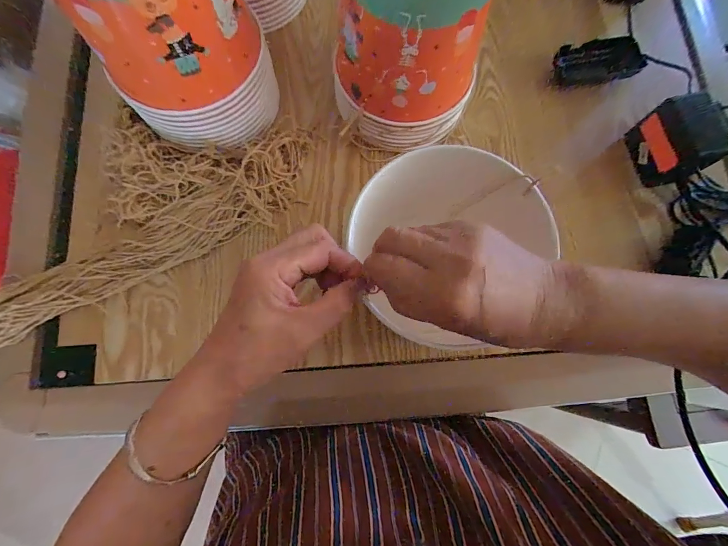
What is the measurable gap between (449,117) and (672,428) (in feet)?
4.083

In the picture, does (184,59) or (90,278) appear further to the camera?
(90,278)

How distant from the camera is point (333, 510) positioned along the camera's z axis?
26.9 centimetres

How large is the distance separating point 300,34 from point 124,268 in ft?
1.221

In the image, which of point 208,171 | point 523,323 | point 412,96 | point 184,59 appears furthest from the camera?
point 208,171

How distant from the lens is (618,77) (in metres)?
0.452

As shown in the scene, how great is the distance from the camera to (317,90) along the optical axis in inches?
17.67

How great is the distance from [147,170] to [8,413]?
0.293 m

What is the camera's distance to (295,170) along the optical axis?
0.413m

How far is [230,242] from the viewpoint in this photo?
1.310ft

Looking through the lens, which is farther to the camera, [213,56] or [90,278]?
[90,278]

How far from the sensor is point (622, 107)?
0.444 m

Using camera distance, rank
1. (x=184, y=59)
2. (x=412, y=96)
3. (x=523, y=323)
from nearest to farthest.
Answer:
(x=523, y=323) → (x=184, y=59) → (x=412, y=96)

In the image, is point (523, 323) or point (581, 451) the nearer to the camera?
point (523, 323)

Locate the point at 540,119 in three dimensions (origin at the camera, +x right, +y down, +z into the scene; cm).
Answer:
(22.7, -19.8, 44.6)

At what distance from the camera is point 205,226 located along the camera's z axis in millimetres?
377

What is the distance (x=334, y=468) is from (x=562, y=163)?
43.8cm

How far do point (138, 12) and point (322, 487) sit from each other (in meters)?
0.397

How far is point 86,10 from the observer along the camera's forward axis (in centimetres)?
24.9

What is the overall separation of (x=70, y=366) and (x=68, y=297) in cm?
8.2

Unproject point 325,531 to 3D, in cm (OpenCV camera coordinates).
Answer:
(-2.8, 18.5, 24.8)

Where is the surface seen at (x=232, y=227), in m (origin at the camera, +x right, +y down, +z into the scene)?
(-0.148, -0.051, 0.390)

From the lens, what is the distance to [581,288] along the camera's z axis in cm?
20.9
